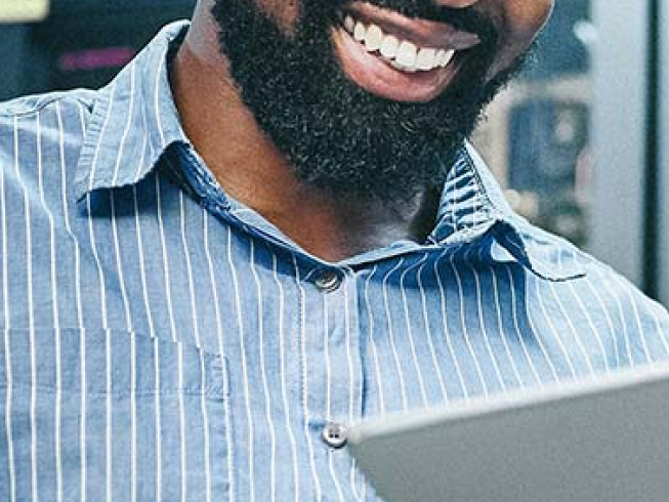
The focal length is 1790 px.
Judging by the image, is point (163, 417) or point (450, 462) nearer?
point (450, 462)

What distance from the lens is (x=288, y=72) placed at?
1.27 metres

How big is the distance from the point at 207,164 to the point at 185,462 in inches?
10.1

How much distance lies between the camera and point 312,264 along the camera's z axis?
4.09 feet

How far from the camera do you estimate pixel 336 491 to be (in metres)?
1.16

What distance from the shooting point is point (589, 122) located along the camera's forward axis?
320 cm

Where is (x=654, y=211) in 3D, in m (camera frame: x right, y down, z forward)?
(0.55, -0.07, 3.05)

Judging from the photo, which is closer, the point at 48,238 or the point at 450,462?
the point at 450,462

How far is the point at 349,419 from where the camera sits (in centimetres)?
119

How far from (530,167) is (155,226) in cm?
210

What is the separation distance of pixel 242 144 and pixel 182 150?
55mm

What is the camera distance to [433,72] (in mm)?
1271

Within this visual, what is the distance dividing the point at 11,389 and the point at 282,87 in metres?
0.28

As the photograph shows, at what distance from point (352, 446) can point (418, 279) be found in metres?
0.50

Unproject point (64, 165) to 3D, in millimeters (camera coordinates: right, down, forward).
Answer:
(-186, -60, 1282)

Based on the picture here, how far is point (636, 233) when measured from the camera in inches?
119

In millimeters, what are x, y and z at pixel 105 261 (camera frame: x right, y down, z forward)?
(-152, 7, 1232)

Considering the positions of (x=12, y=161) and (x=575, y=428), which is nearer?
(x=575, y=428)

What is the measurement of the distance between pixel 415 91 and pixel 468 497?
1.73 feet

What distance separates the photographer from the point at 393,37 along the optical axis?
1255 millimetres

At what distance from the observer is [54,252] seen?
123 cm
